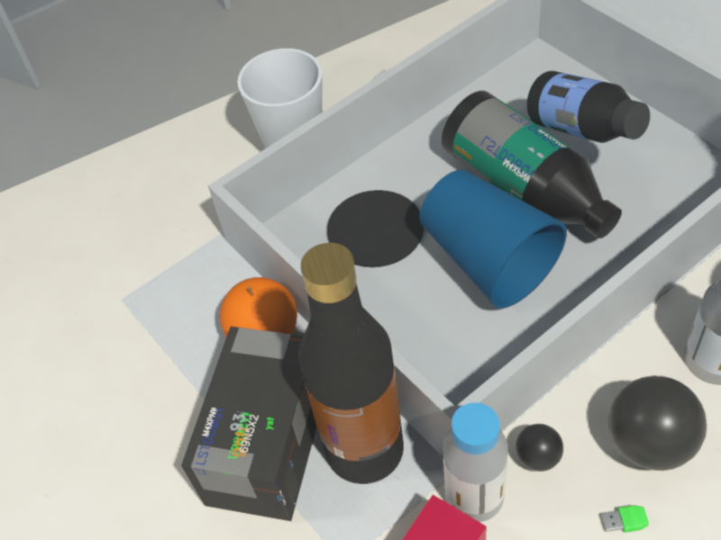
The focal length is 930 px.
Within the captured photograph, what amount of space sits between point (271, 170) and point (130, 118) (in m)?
1.352

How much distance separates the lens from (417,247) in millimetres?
807

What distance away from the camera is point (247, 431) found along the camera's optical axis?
0.638 meters

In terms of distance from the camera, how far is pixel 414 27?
0.991m

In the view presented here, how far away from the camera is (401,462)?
2.268ft

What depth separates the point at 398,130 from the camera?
89.3 centimetres

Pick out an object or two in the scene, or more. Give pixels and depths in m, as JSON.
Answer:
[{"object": "bottle", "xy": [527, 163], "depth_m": 0.773}, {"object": "ball", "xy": [657, 423], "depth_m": 0.624}, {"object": "cup", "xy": [279, 86], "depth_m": 0.871}]

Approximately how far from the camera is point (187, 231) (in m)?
0.848

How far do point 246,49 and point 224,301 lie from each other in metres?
1.537

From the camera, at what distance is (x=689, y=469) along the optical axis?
668 mm

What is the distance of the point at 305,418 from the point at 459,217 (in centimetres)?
19.9

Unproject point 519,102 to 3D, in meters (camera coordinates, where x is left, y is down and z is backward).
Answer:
(-0.155, -0.164, -0.903)

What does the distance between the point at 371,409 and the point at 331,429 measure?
0.039m

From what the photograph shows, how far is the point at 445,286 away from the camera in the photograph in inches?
30.69

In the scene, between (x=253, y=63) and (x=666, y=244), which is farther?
(x=253, y=63)

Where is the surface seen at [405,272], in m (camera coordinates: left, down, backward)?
(-0.038, 0.002, -0.793)

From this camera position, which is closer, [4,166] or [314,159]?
[314,159]

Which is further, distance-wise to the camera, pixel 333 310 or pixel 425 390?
pixel 425 390
